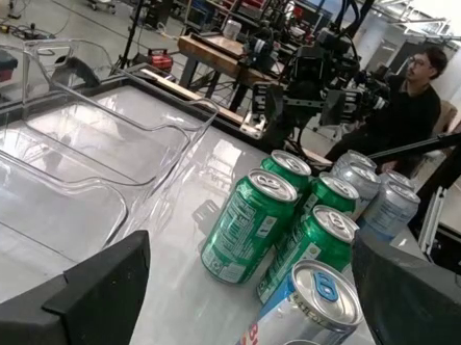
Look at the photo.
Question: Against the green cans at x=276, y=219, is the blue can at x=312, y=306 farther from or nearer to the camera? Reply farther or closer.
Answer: closer

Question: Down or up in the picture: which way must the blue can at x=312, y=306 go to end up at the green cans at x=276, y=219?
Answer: up

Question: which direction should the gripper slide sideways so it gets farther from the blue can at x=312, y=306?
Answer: left

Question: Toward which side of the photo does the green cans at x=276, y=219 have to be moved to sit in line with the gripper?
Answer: left

